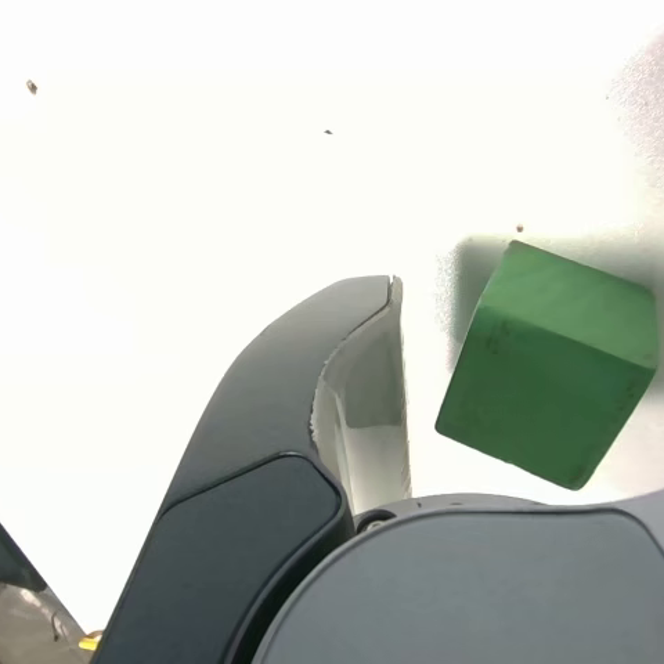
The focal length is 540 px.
Q1. What gripper opening do I need for the green cube at <556, 367> (metres)? Just the number.
A1. 0.037

Q2. How far is the green cube at <556, 367> from me, looking through this camera (metres)? Just the number.
A2. 0.114

